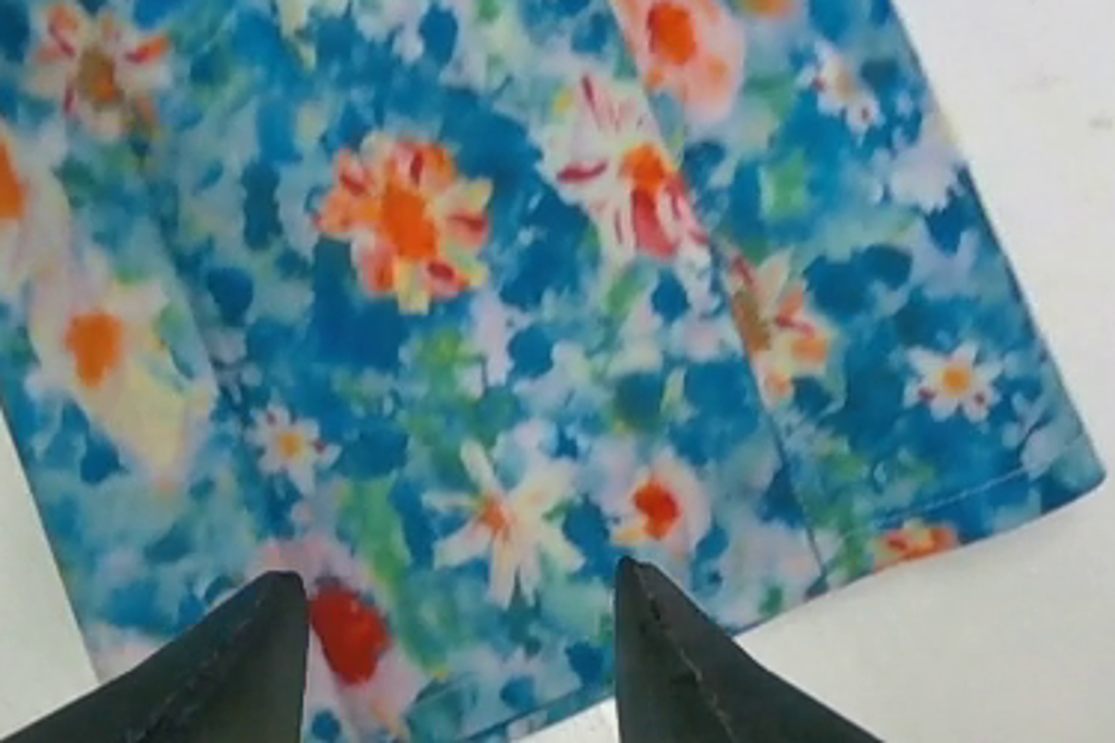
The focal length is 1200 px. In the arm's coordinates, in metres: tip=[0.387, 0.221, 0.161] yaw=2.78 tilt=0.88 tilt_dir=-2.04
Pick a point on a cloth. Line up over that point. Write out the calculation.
Cloth: pixel (429, 150)
Going straight down, the gripper lands at: (412, 535)
Gap right in the image: about 0.004 m
Gap up in the image: about 0.086 m
Image right, in the arm's axes = (cos(yaw), sin(yaw)) = (cos(2.78), sin(2.78)) = (-0.935, 0.354)
Image up, in the arm's axes = (-sin(yaw), cos(yaw)) = (-0.354, -0.935)
Move = gap right * image right + gap up * image up = 0.004 * (-0.935, 0.354) + 0.086 * (-0.354, -0.935) = (-0.034, -0.079) m
Goal = tip + move = (0.387, 0.221) + (-0.034, -0.079) = (0.353, 0.142) m
Length of the move = sqrt((-0.034)^2 + (-0.079)^2) = 0.086 m
Lined up before moving (within 0.02 m)? 0.086 >= 0.02, so no
